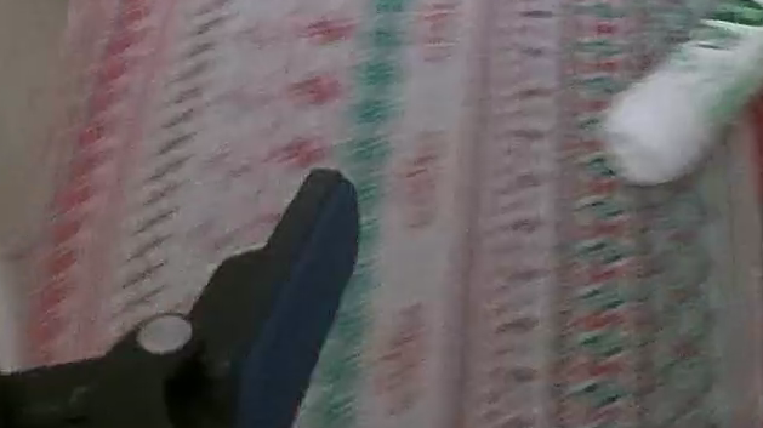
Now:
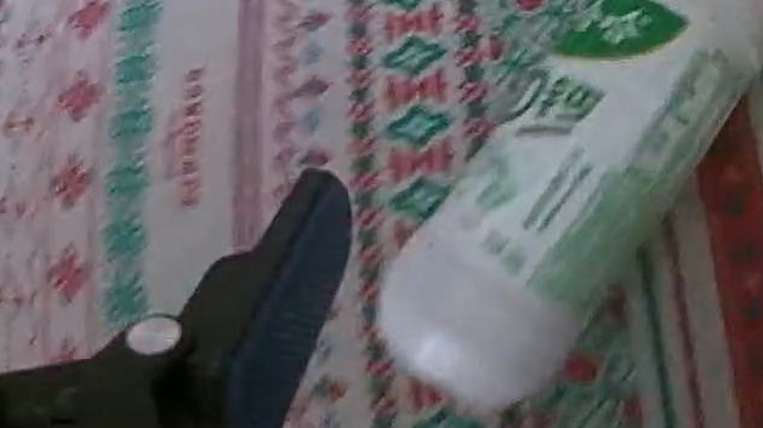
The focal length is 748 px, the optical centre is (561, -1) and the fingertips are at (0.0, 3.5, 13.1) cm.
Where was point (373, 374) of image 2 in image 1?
[570, 168]
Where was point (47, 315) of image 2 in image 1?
[286, 115]
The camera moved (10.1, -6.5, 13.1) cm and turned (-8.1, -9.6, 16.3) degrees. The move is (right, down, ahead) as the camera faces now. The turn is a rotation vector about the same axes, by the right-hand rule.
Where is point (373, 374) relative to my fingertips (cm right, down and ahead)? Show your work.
In image 1: (570, 168)
Lens distortion: noticeable, but triangulation still works here
Without the rotation = (570, 168) rotated by (8.1, 9.6, -16.3) degrees = (726, 36)
Shift in x = 726 - 373 = 353 px
Pixels from centre = 726 - 561 = 165 px
Depth = (focal length · move right - pixels from centre · move ahead) / shift = (748 · 10.1 - 165 · 13.1) / 353 = (7554.8 - 2161.5) / 353 = 5393.3 / 353 = 15.3 cm
Right of the camera ≈ -4.3 cm
Down from the camera ≈ 8.7 cm
Offset = (right, down, depth) - fingertips = (-4.3, 8.7, 15.3) - (0.0, 3.5, 13.1) = (-4.3, 5.2, 2.2) cm
If I closed now, would that point be between the fingertips? no
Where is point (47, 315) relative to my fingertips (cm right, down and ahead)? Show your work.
In image 1: (286, 115)
Lens distortion: too large to triangulate
Depth by eye ≈ 16.5 cm
Right of the camera ≈ -15.0 cm
Down from the camera ≈ 9.2 cm
Offset = (right, down, depth) - fingertips = (-15.0, 9.2, 16.5) - (0.0, 3.5, 13.1) = (-15.0, 5.7, 3.4) cm
If I closed now, would that point be between the fingertips? no
